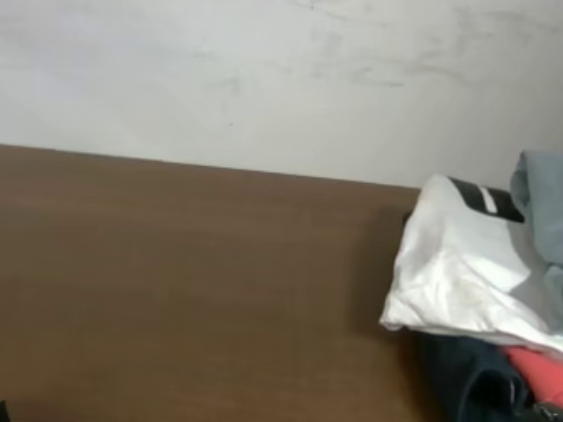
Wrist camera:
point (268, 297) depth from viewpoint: 0.417 m
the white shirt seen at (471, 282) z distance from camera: 0.332 m
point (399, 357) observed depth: 0.369 m
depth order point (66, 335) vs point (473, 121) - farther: Point (473, 121)
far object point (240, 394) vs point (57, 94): Point (57, 94)
